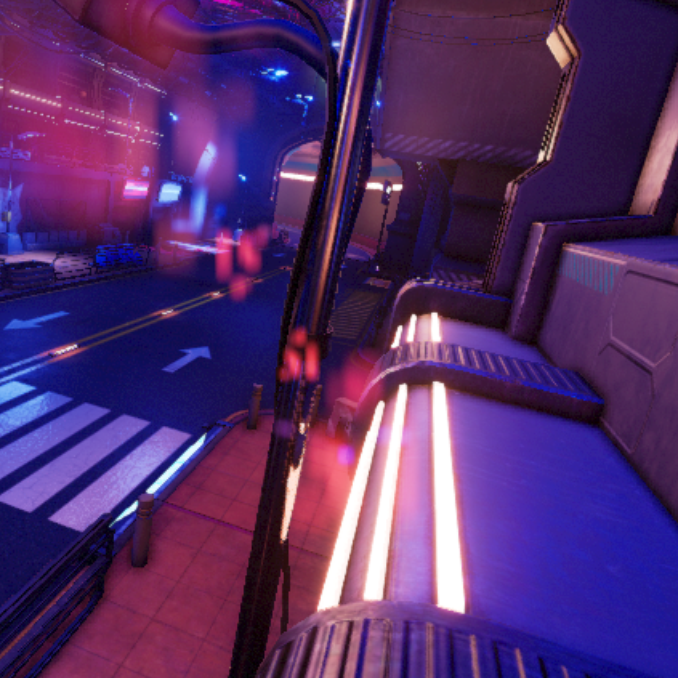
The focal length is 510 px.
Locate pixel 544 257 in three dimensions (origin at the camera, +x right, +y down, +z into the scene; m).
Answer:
(1.25, -0.52, 3.37)

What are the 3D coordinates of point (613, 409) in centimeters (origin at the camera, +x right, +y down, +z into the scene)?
(102, 26, 211)

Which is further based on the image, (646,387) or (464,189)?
(464,189)

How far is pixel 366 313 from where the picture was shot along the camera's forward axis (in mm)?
27810

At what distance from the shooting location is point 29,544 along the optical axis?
7.16 m

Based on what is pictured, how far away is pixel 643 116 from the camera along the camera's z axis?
3459 millimetres

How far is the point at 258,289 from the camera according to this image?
28.5m

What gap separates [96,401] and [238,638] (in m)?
11.7

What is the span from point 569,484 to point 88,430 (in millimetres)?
10803

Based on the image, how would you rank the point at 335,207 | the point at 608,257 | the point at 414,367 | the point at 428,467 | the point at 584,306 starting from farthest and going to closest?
the point at 584,306
the point at 608,257
the point at 414,367
the point at 428,467
the point at 335,207

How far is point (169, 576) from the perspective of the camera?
704 centimetres

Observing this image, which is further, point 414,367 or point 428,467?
point 414,367

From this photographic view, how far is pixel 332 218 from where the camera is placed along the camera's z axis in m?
1.13

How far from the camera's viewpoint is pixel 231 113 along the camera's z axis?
125 ft

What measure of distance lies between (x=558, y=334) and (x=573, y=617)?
7.07 ft

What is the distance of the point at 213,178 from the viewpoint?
44050 millimetres

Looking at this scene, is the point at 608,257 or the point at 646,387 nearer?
the point at 646,387

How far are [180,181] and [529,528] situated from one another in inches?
1759

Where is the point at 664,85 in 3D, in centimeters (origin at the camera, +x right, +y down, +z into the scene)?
(199, -159, 340)

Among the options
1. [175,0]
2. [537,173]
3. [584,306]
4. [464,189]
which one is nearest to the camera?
[175,0]

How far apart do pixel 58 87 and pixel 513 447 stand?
40922mm

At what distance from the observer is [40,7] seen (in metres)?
17.9

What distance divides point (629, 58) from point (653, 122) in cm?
43
